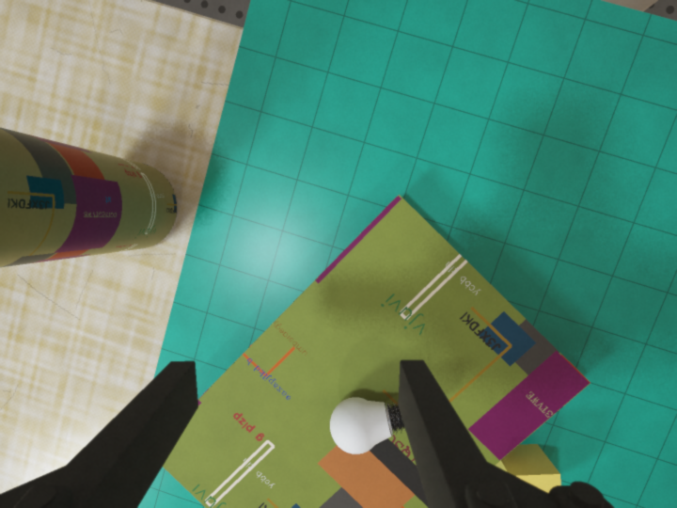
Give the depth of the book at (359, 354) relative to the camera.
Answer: ~21.1 cm
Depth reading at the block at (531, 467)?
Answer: ~20.5 cm
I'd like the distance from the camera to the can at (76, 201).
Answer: ~14.5 cm
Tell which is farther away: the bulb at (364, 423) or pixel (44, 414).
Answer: pixel (44, 414)
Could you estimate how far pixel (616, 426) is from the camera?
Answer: ~21.9 cm
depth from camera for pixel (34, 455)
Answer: ~25.1 cm
